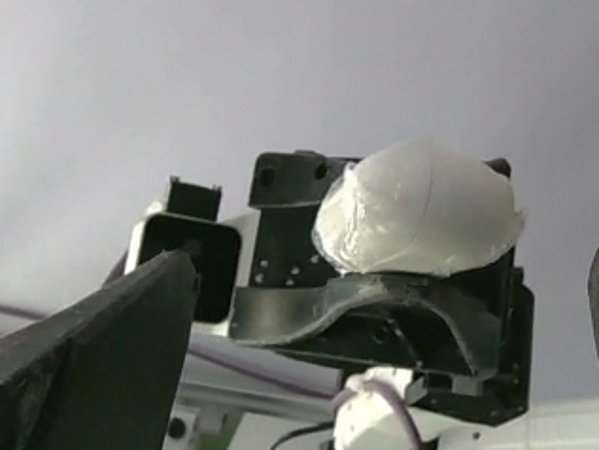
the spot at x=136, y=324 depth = 4.7 inches
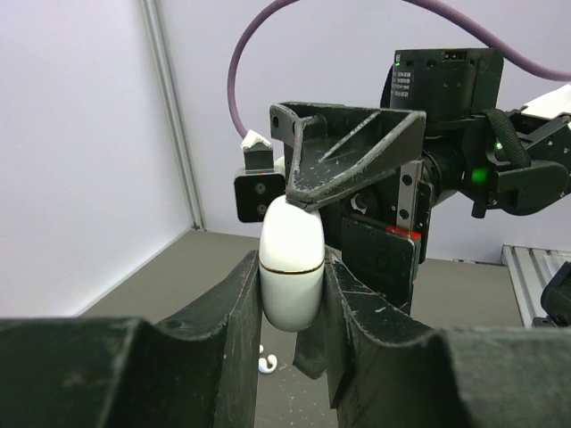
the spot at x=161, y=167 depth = 32.2 inches
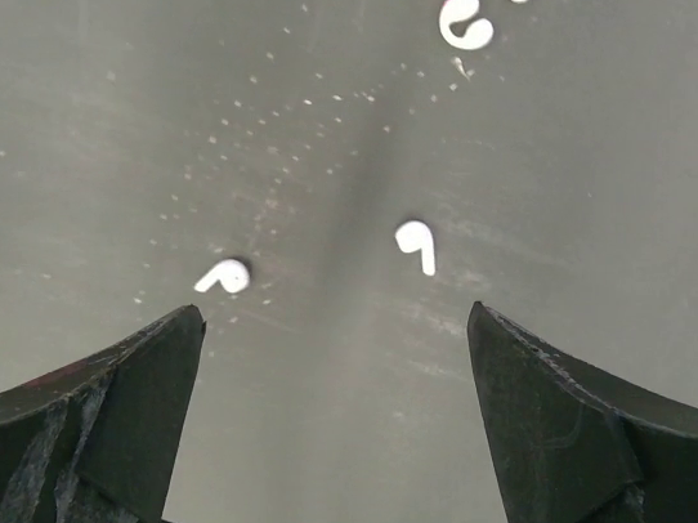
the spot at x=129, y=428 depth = 3.9 inches
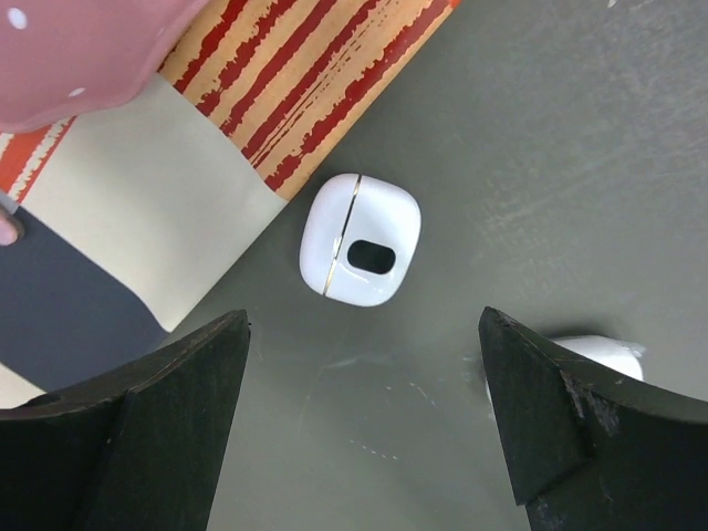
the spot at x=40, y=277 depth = 8.2 inches
